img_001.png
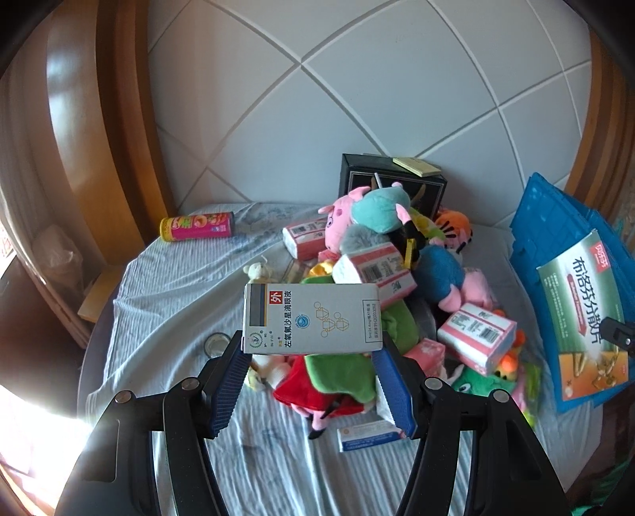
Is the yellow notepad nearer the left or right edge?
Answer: right
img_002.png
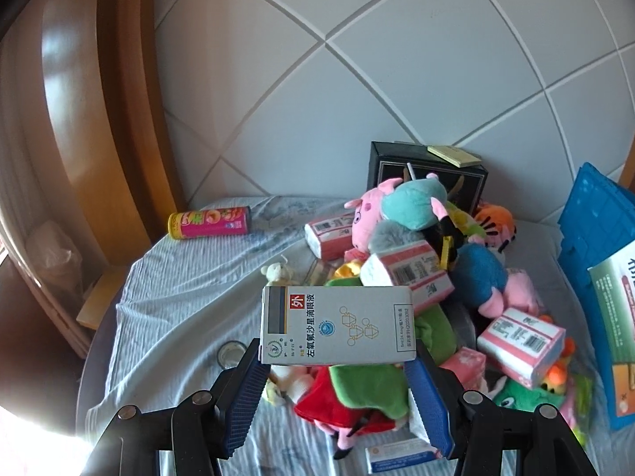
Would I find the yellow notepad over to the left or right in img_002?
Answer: right
